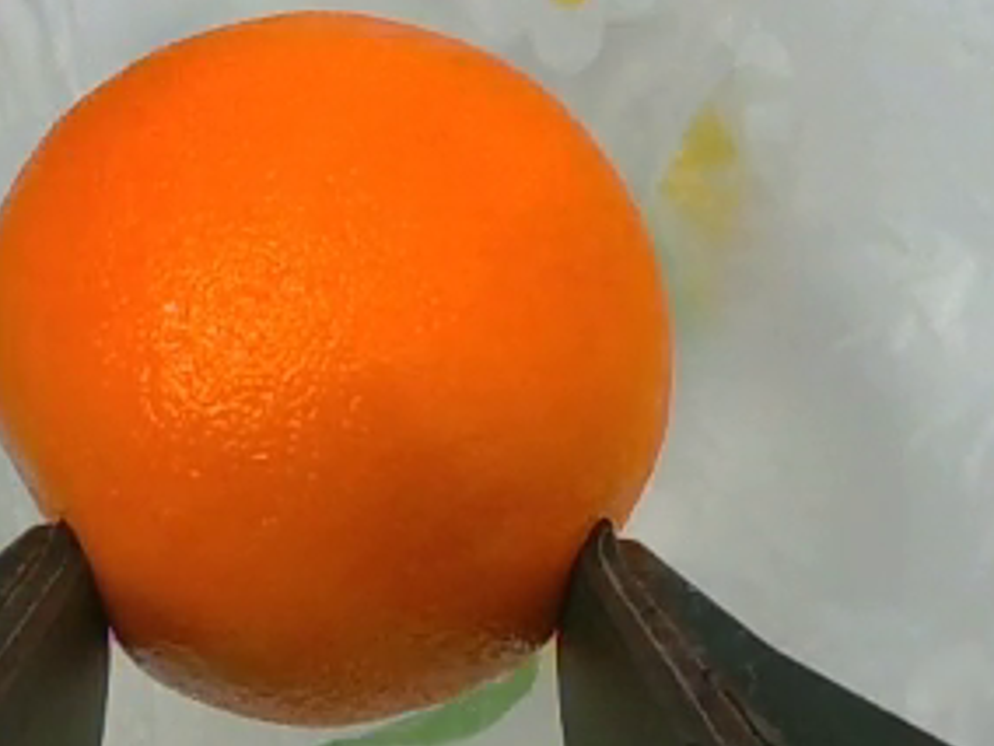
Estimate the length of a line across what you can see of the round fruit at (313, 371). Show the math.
Physical span ≈ 6.9 cm
Endpoints: (61, 522), (623, 187)
Span in the image = sqrt((623 - 61)^2 + (522 - 187)^2) = 654 px
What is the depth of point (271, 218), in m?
0.132
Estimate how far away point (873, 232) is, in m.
0.315
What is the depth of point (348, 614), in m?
0.134
